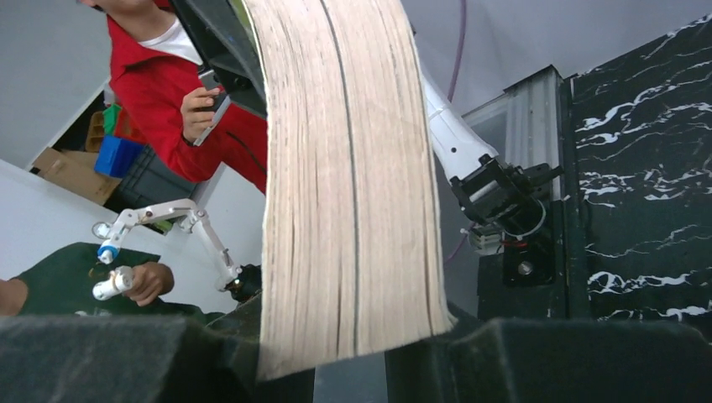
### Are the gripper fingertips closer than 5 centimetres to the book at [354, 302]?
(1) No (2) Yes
(1)

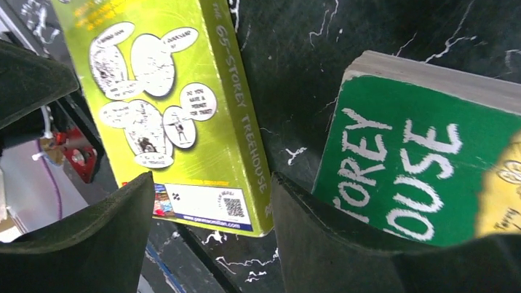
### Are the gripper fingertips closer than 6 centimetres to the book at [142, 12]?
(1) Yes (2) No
(2)

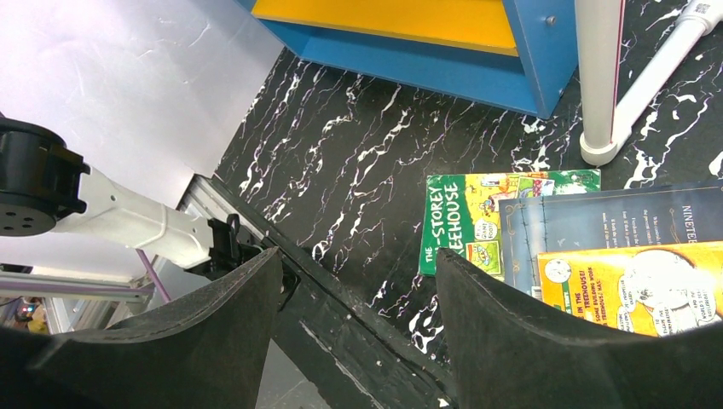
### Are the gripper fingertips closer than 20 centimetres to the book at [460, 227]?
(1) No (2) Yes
(1)

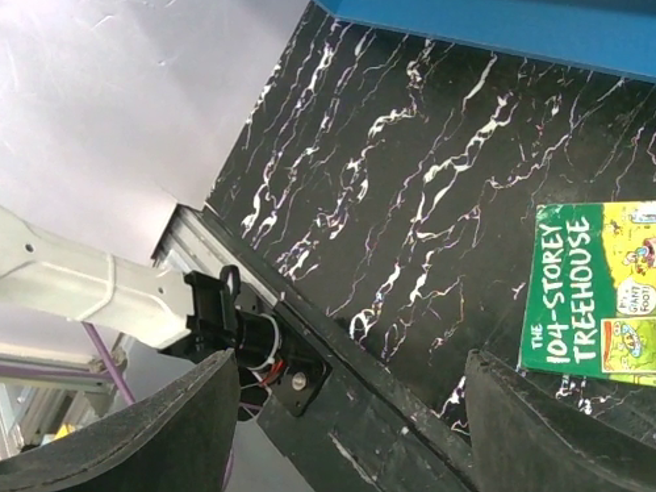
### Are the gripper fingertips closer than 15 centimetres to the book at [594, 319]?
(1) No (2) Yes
(1)

